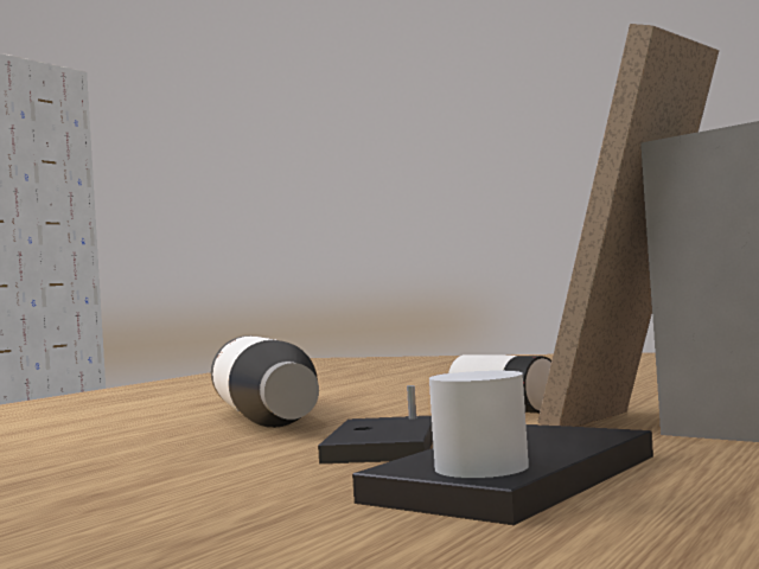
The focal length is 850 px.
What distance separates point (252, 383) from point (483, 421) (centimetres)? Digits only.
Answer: 22.1
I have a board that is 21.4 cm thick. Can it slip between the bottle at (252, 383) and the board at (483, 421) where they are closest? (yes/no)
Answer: no
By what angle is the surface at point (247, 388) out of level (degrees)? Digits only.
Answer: 88
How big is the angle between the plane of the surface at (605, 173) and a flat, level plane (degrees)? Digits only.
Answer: 90
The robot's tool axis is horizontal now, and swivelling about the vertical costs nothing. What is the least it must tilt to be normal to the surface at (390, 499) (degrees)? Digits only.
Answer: 0
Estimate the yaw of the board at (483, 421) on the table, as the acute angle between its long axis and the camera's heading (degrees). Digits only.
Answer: 39
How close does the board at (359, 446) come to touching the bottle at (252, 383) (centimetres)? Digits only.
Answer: 1.9
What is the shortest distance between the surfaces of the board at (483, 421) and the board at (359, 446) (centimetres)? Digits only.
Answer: 2.2
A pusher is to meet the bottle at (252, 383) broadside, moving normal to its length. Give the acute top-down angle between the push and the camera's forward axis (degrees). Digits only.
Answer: 72
